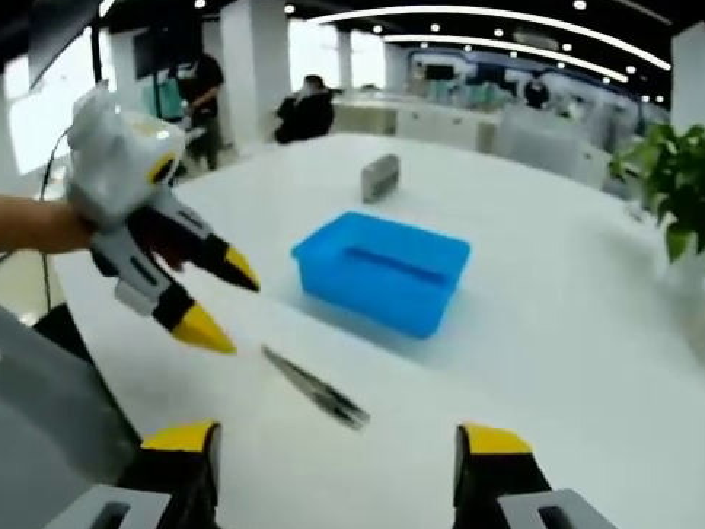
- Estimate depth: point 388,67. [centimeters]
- around 508.8 cm
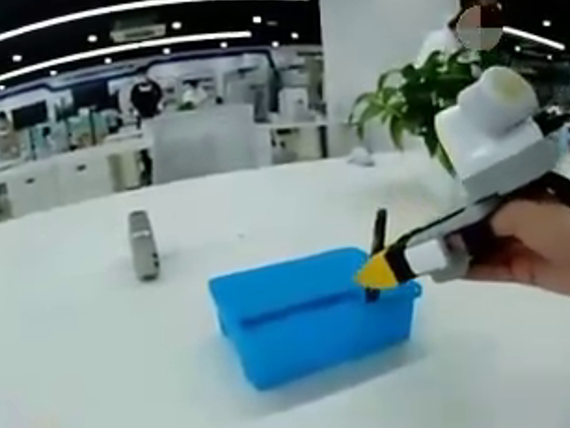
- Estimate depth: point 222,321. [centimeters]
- around 33.4 cm
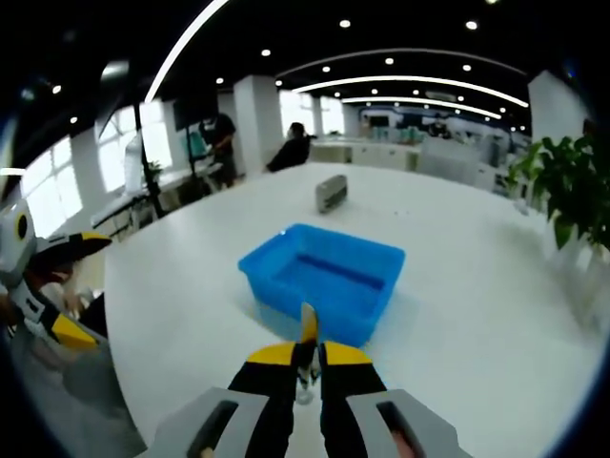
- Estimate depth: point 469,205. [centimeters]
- around 47.6 cm
